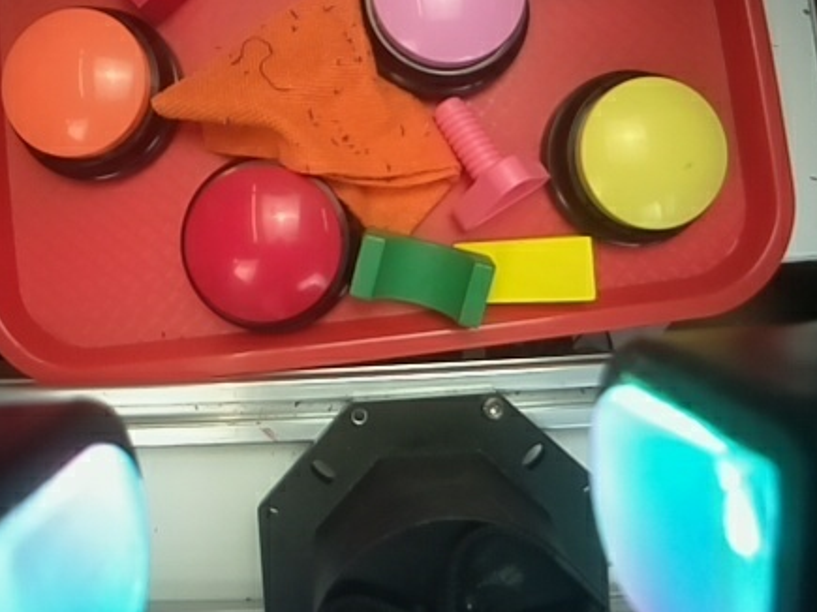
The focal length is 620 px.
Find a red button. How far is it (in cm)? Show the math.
Pixel: (263, 241)
Edges: (185, 219), (348, 278)
Size in the image = sqrt((348 - 185)^2 + (278 - 219)^2) = 173 px
True size: about 7.9 cm
Depth = focal length * true size / size in the image = 620 * 7.9 / 173 = 28.3 cm
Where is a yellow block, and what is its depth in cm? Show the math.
Pixel: (539, 269)
Edges: (525, 240), (529, 303)
Size in the image = sqrt((529 - 525)^2 + (303 - 240)^2) = 63 px
True size: about 3.0 cm
Depth = focal length * true size / size in the image = 620 * 3.0 / 63 = 29.5 cm
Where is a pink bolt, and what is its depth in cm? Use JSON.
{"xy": [483, 162], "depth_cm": 28.5}
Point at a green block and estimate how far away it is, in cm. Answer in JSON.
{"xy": [425, 273], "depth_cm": 27.9}
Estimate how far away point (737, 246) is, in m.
0.311
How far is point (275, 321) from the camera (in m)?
0.282
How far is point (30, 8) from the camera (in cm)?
30.9
